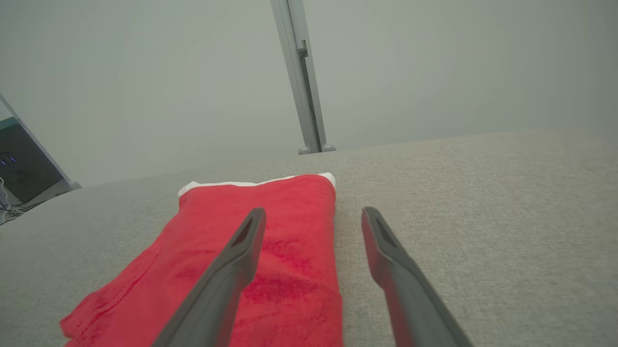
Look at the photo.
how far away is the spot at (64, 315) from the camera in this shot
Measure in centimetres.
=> Approximately 18.5 centimetres.
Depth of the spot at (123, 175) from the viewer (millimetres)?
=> I'd estimate 844 millimetres.
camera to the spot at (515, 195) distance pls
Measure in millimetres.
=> Approximately 195 millimetres.
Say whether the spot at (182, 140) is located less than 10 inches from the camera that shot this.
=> No
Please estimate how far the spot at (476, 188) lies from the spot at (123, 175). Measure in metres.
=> Somewhere around 1.038 metres.
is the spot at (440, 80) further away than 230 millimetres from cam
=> Yes
